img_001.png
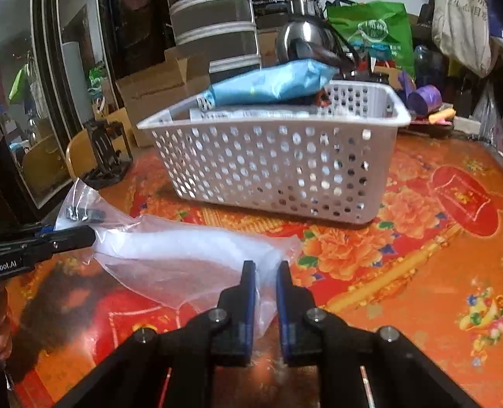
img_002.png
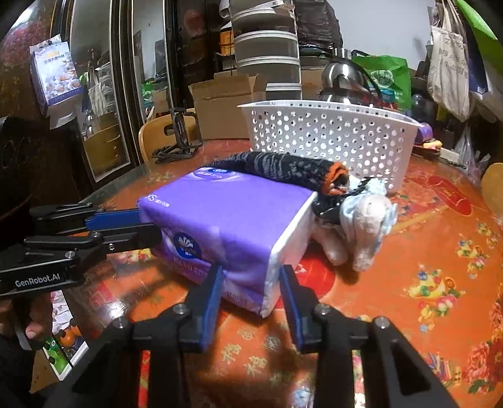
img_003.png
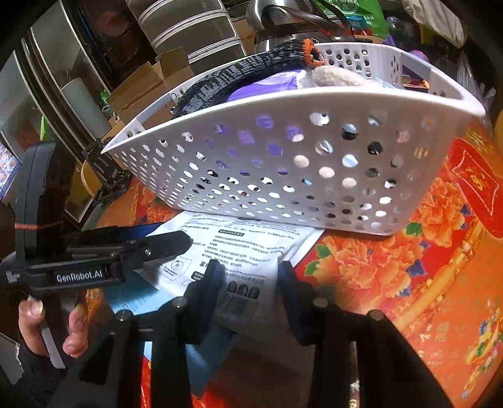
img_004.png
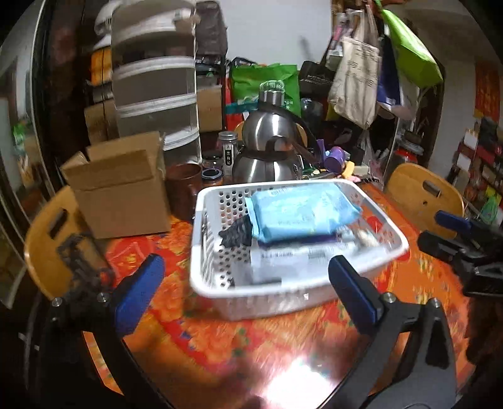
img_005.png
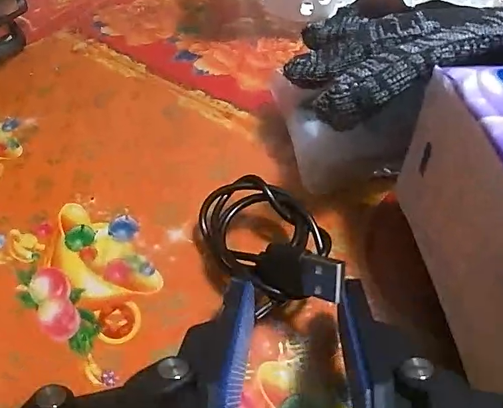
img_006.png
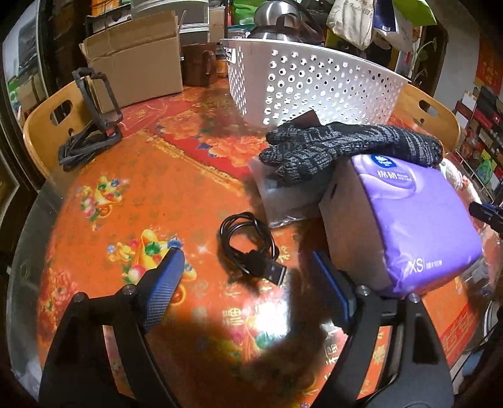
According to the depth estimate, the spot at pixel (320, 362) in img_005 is 12.7 cm from the camera.
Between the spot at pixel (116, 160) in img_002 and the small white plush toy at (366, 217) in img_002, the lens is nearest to the small white plush toy at (366, 217) in img_002.
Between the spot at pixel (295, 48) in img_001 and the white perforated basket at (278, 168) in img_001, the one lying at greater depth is the spot at pixel (295, 48) in img_001.
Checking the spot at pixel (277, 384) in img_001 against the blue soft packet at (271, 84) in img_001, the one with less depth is the spot at pixel (277, 384) in img_001.
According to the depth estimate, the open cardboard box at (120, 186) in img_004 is 31.5 cm from the camera.
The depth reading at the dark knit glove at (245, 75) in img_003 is 12.6 cm.
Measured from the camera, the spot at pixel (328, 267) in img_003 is 13.9 cm away.
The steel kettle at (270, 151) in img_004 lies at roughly 38.1 cm from the camera.
